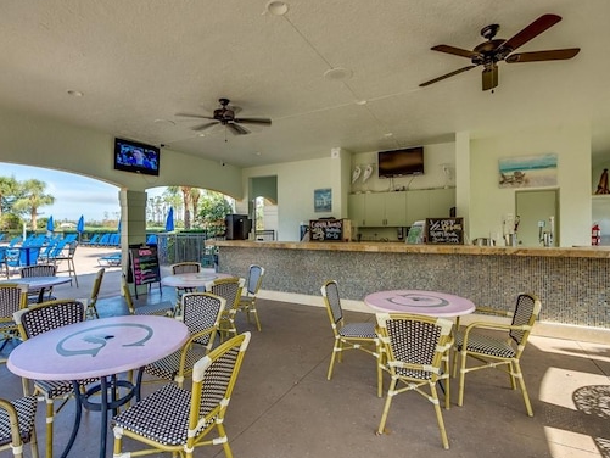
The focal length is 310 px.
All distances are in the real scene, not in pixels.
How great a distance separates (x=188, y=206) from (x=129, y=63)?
12.3m

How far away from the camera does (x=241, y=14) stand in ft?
8.03

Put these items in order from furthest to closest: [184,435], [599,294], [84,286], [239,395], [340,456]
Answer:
[84,286], [599,294], [239,395], [340,456], [184,435]

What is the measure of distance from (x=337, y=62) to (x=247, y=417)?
342cm

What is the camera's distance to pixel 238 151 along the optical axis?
7134mm

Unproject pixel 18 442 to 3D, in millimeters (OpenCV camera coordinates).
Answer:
(-1328, 987, 1374)

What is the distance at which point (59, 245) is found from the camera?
836 centimetres

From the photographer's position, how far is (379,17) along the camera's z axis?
2.55 m

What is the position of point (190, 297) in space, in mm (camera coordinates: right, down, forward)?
(-1009, 598, 2651)

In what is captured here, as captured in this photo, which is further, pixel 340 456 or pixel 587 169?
pixel 587 169

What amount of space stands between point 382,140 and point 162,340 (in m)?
5.94

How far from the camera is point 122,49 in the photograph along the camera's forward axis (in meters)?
2.88

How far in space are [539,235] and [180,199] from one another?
16.5 meters

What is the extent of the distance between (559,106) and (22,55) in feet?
22.4

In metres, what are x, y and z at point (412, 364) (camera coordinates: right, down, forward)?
(0.70, 0.90, 2.09)

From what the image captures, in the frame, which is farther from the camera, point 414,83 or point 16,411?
point 414,83

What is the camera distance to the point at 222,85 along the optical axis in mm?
3751

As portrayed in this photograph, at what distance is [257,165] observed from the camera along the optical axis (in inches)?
346

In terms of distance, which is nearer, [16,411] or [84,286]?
[16,411]

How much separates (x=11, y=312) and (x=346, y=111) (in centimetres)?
491

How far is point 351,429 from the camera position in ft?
7.16

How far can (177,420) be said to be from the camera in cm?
153

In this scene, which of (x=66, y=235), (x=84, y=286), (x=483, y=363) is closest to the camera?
(x=483, y=363)
